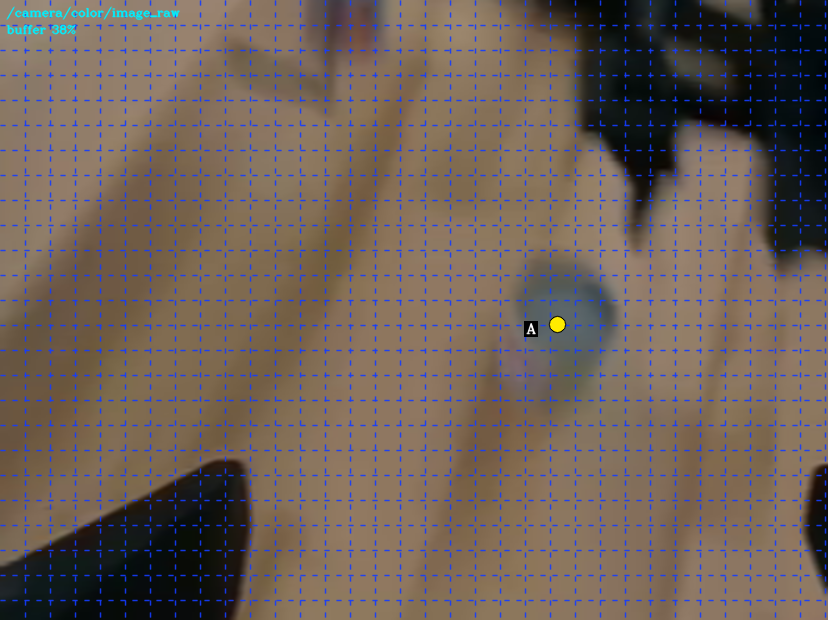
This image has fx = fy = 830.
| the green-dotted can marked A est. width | 6.0 cm |
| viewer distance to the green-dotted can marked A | 48.2 cm |
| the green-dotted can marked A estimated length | 8.8 cm |
